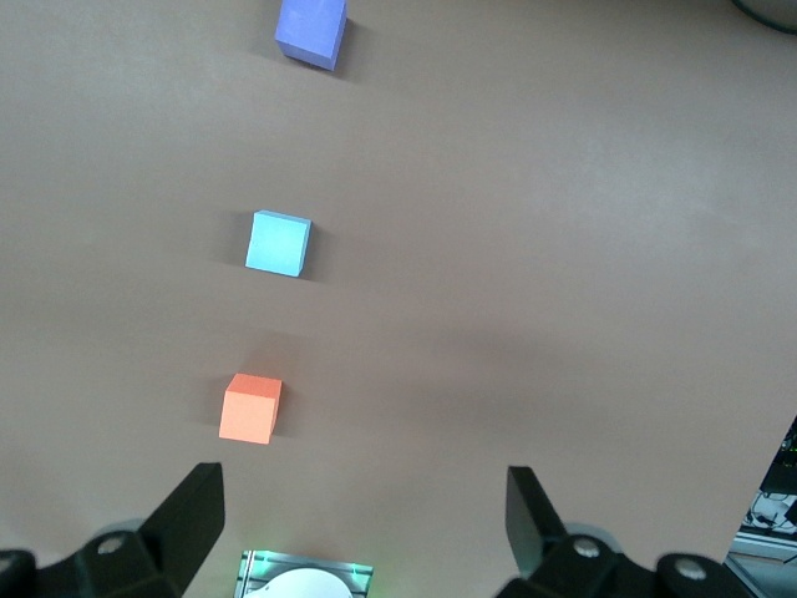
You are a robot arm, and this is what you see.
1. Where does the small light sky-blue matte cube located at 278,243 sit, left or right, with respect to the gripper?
left
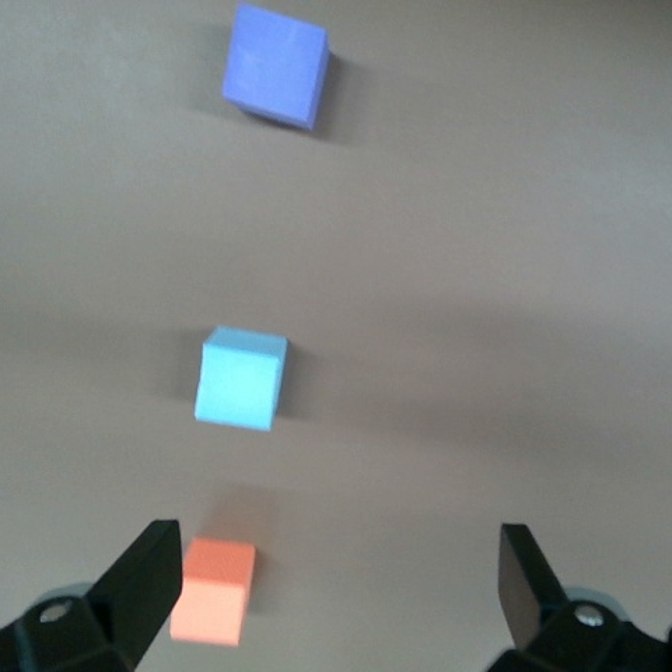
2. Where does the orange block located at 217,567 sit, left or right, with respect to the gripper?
left
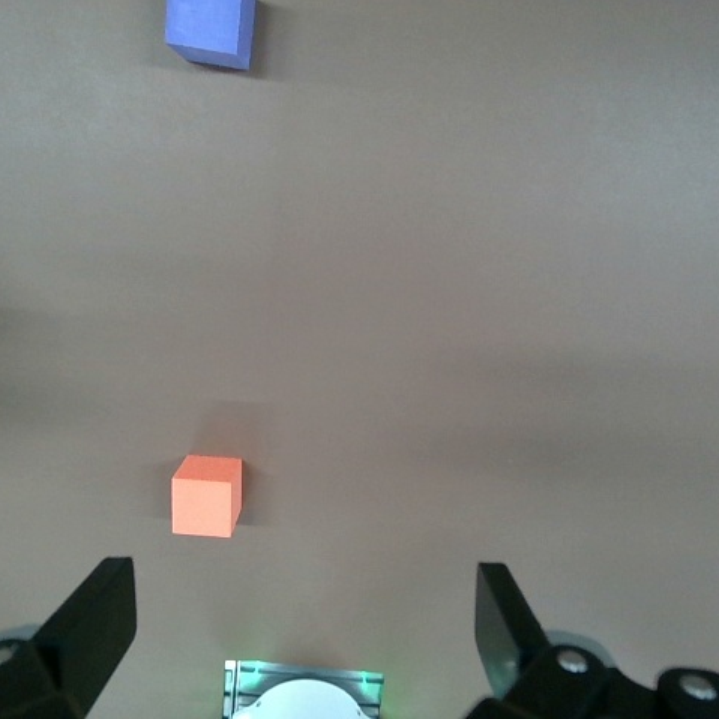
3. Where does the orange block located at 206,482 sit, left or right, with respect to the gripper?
left
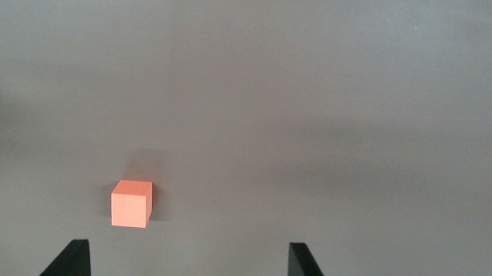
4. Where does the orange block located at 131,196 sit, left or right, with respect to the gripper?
left
